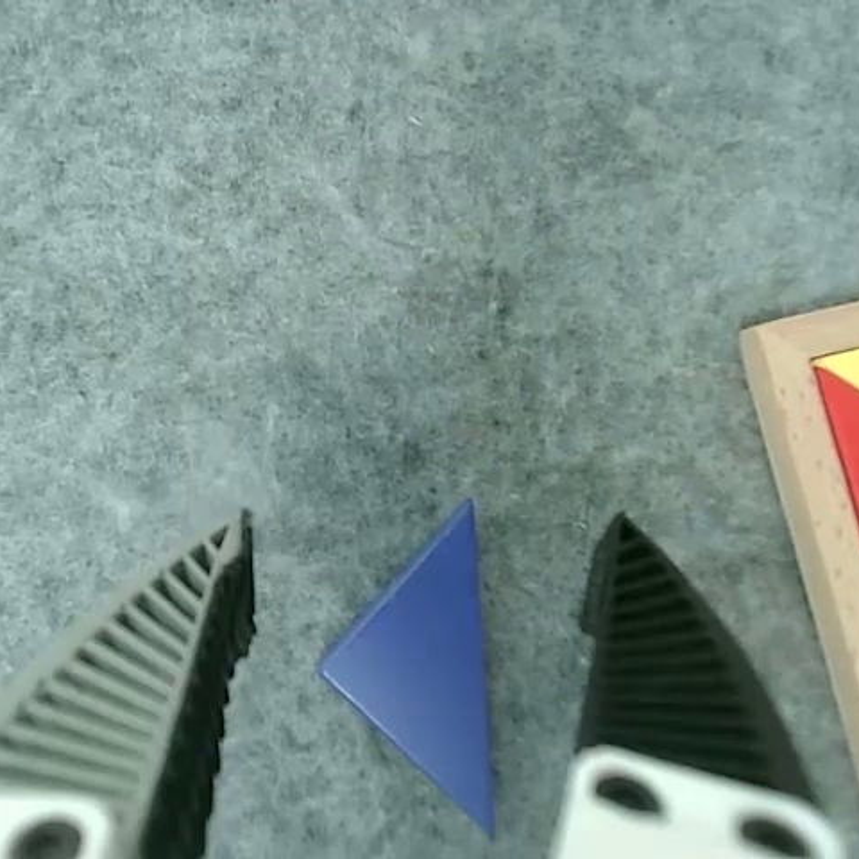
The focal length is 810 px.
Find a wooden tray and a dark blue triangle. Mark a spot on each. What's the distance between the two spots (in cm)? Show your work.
Wooden tray: at (790, 430), depth ≈ 17.3 cm
Dark blue triangle: at (423, 671), depth ≈ 16.5 cm
Difference in the image plane ≈ 9.3 cm
Depth difference = 17.3 - 16.5 = 0.8 cm
Distance = sqrt(difference in the image plane^2 + depth difference^2) = sqrt(9.3^2 + 0.8^2) = 9.3 cm
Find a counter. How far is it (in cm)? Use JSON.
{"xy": [122, 215], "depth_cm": 18.4}
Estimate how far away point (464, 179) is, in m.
0.187
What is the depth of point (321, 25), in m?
0.190
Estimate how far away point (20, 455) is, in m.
0.175
